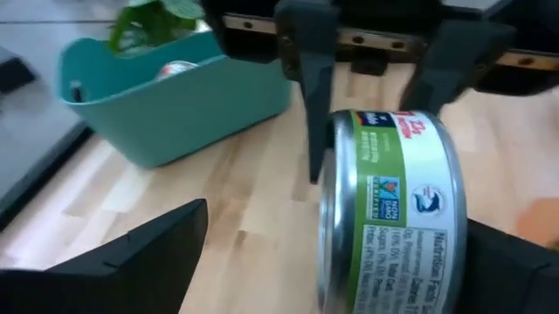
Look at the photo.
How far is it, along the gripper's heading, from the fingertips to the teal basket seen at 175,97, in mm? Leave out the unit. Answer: 196
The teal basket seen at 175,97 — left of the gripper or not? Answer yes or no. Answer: yes
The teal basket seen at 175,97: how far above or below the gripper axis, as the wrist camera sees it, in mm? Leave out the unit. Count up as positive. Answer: 17
